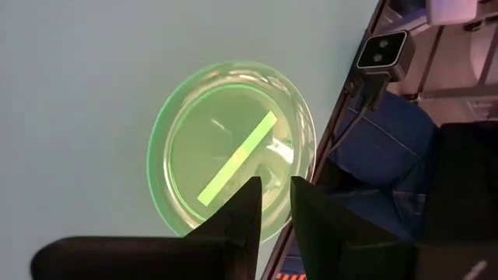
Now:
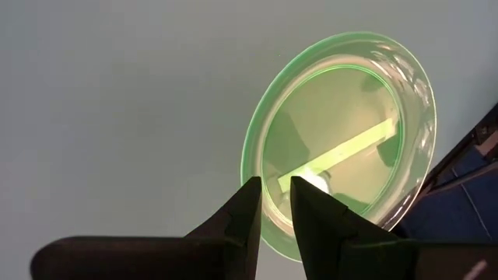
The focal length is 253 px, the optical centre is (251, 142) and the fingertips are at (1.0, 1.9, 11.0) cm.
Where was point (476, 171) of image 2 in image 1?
[354, 120]
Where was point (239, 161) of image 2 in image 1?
[150, 197]
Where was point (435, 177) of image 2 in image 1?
[331, 135]
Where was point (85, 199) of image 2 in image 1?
out of view
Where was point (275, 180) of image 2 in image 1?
[194, 199]
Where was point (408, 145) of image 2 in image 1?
[293, 126]
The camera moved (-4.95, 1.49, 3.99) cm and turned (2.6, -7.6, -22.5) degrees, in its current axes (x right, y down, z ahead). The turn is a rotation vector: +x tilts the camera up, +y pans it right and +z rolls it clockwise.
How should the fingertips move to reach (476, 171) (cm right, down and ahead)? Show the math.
In image 1: (354, 120)
Lens distortion: small
Corrected for the turn = (354, 120) rotated by (-2.6, 7.6, 22.5) degrees = (393, 181)
Disparity in x = 393 - 476 = -83 px
Pixels from centre = 393 - 251 = 142 px
Depth = (focal length * move right - pixels from centre * move ahead) / disparity = (253 * (-4.95) - 142 * 3.99) / (-83) = (-1252.35 - 566.58) / (-83) = -1818.93 / (-83) = 21.9 cm
Right of the camera: about 19.8 cm
Down from the camera: about 2.5 cm
Offset = (right, down, depth) - fingertips = (19.8, 2.5, 21.9) - (1.0, 1.9, 11.0) = (18.8, 0.6, 10.9) cm
Would closing now pinch that exact spot? no
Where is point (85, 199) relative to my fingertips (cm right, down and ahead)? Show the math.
In image 1: out of view, so can't triangulate
Estimated depth: about 12.5 cm
Right of the camera = (x - centre x) * depth / focal length = (85 - 251) * 12.5 / 253 = -8.2 cm
Down from the camera = (y - centre y) * depth / focal length = (199 - 142) * 12.5 / 253 = 2.8 cm
Offset = (right, down, depth) - fingertips = (-8.2, 2.8, 12.5) - (1.0, 1.9, 11.0) = (-9.2, 0.9, 1.5) cm
Would closing now pinch that exact spot? no
